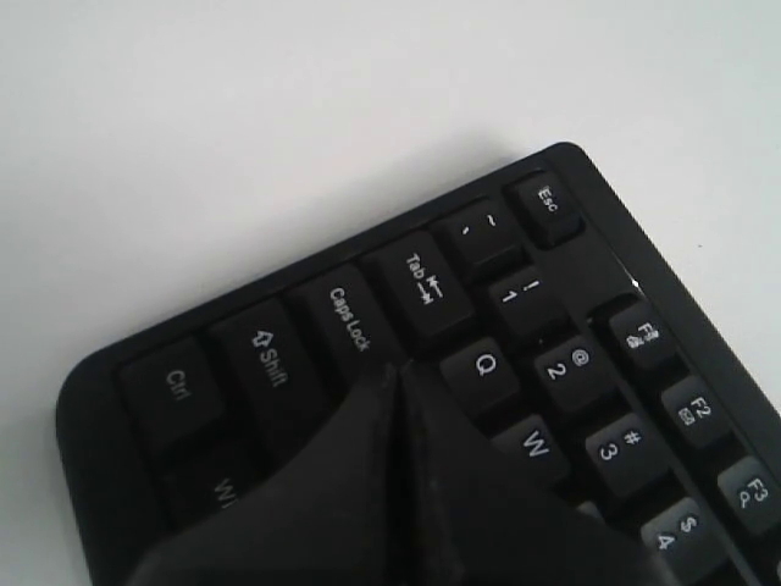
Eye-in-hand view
How much more must the gripper move forward for its fingers to be level with the keyboard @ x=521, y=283? A rough figure will do.
3 cm.
Give the vertical distance between the gripper's pointing direction and the keyboard in the hand-mounted camera view. A rough figure will do.
2 cm up.
Right or left: which way to slide the gripper toward the keyboard?
Right.
